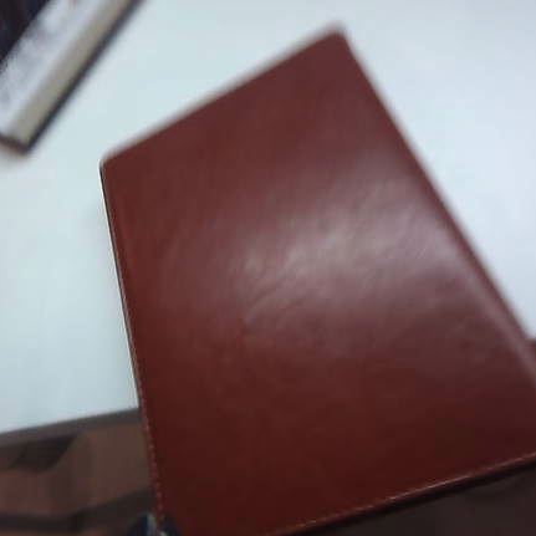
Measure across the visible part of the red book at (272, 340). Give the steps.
Real size ~ 14.4 cm
Endpoints: (143, 413), (462, 235)
Size in pixels = sqrt((462 - 143)**2 + (413 - 235)**2) = 365 px
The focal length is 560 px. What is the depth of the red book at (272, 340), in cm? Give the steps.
Distance from the camera = focal length * real size / size in pixels = 560 * 14.4 / 365 = 22.1 cm
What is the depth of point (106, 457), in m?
1.18
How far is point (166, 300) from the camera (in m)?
0.26
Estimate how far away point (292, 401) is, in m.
0.21
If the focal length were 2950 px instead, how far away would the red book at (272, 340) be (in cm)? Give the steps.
Distance from the camera = focal length * real size / size in pixels = 2950 * 14.4 / 365 = 116.4 cm
